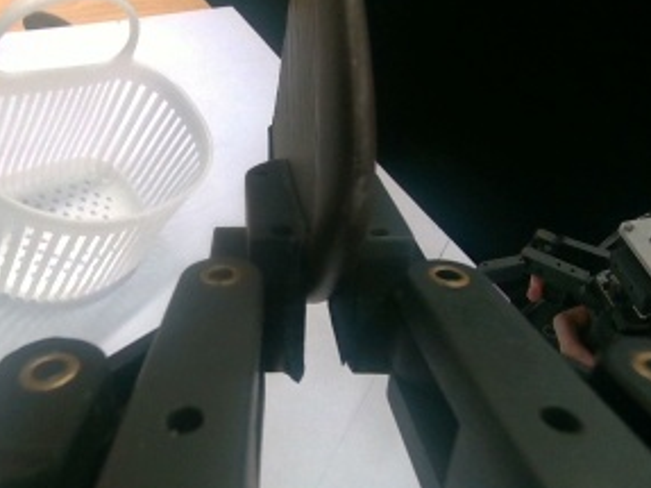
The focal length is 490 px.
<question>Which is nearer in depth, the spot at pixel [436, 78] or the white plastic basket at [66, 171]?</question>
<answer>the white plastic basket at [66, 171]</answer>
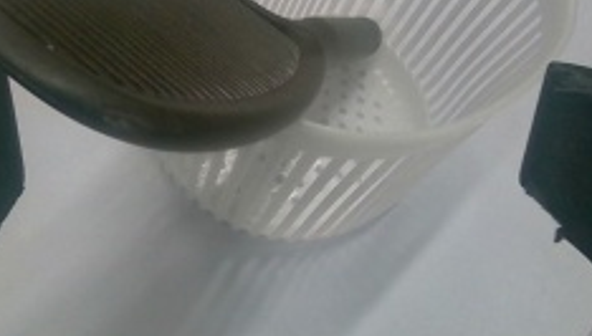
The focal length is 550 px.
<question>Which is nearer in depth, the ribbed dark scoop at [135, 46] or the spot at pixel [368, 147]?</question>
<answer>the ribbed dark scoop at [135, 46]</answer>
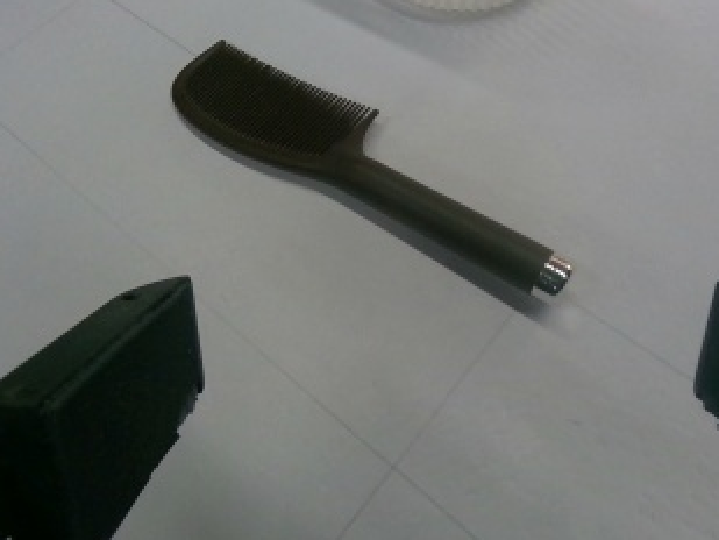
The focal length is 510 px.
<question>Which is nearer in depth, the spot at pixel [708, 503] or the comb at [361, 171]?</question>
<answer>the spot at pixel [708, 503]</answer>
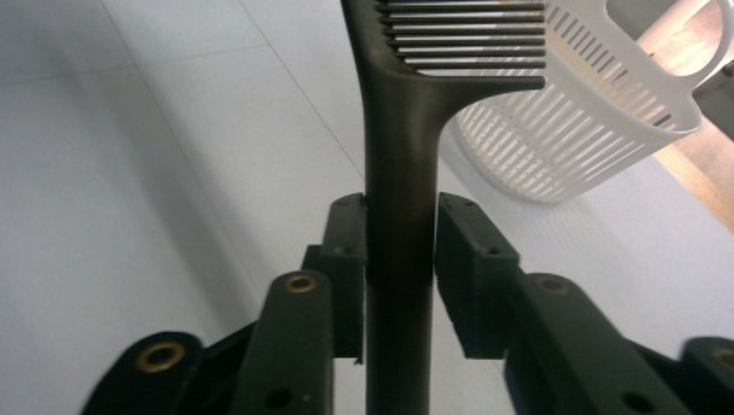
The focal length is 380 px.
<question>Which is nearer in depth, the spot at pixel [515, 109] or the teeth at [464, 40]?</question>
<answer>the teeth at [464, 40]</answer>
